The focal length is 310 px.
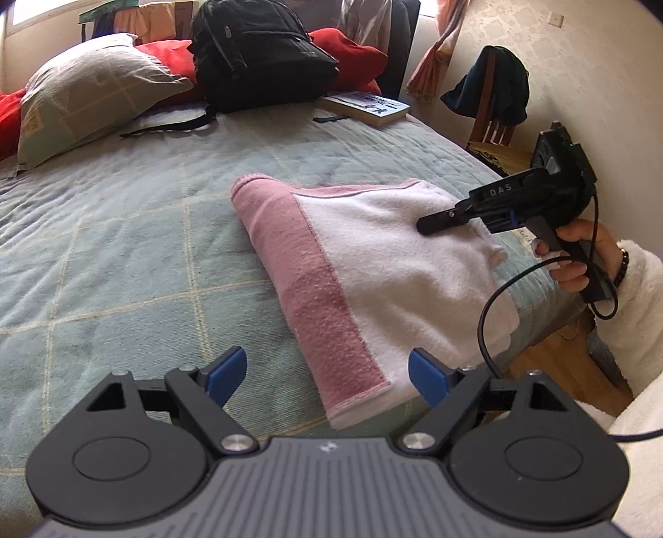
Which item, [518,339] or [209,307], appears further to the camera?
[518,339]

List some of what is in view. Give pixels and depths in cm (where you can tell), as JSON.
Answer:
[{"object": "grey pillow", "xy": [91, 91]}, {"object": "black backpack", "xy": [261, 54], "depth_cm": 53.8}, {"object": "book", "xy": [365, 108], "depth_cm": 74.8}, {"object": "green bedspread", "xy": [124, 257], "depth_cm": 28.4}]

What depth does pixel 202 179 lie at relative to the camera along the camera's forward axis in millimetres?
407

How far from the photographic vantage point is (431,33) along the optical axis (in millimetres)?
1567

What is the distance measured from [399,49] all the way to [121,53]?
1.84 meters

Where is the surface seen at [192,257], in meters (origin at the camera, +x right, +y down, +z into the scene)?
(-0.141, -0.024, 0.301)

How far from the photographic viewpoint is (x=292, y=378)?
0.767ft

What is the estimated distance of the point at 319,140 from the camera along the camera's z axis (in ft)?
1.84

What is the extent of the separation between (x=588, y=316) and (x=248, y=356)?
1.70m

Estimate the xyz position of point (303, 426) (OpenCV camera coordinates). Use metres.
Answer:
(-0.018, 0.108, 0.210)

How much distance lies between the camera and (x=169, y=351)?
22.6cm

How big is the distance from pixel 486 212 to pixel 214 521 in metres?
0.29

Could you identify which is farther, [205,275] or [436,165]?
[436,165]

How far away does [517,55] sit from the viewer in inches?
45.01

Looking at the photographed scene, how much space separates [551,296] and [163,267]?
54.1 centimetres

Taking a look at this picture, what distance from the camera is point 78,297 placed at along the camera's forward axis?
236 millimetres

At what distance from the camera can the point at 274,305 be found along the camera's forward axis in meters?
0.28

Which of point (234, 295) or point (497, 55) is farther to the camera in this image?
point (497, 55)
